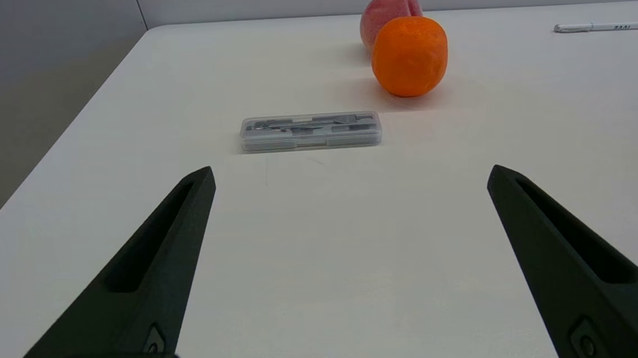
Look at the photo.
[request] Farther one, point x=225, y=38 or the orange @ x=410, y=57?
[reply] Point x=225, y=38 lies farther out.
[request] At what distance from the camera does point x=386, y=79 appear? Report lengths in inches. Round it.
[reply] Close to 14 in.
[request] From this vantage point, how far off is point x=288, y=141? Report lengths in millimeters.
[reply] The camera is 326 mm from point x=288, y=141.
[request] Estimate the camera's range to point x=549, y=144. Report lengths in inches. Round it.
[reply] 12 in from the camera.
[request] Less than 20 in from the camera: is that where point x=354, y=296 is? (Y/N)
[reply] Y.
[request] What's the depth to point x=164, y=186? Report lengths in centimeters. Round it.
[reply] Roughly 30 cm.
